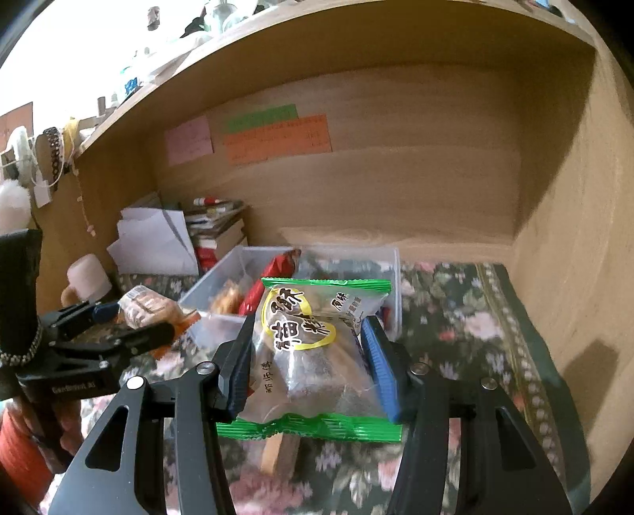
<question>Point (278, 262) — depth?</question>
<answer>27.3 centimeters</answer>
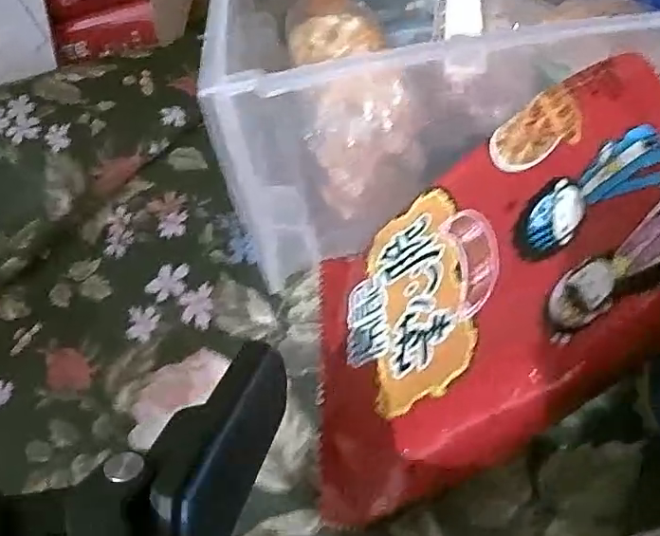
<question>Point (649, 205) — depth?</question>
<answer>9.5 centimeters</answer>
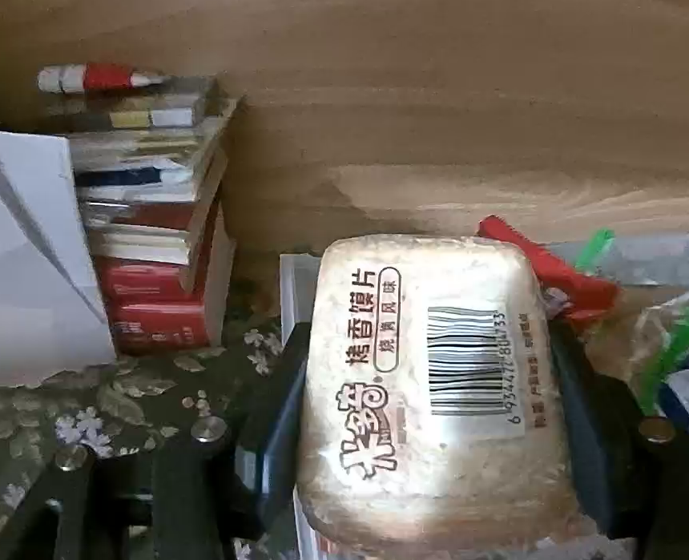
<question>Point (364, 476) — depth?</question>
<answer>8.6 centimeters</answer>
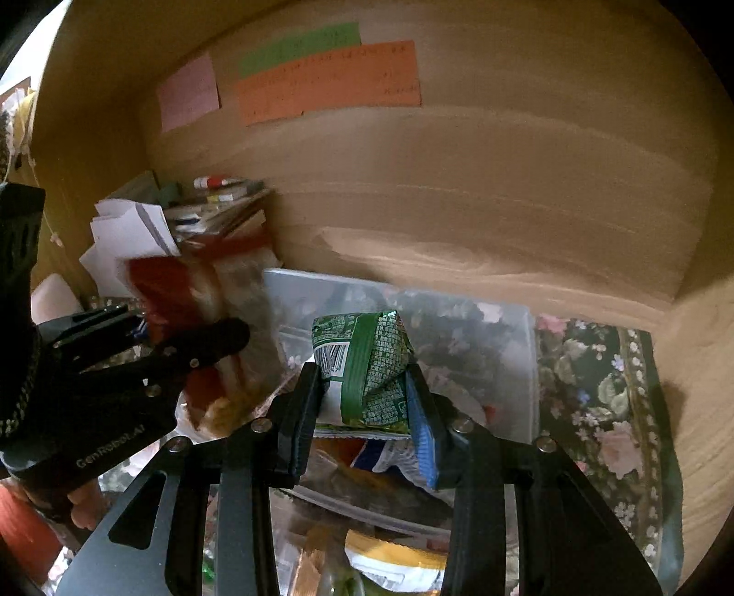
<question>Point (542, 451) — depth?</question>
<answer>6.1 centimeters</answer>
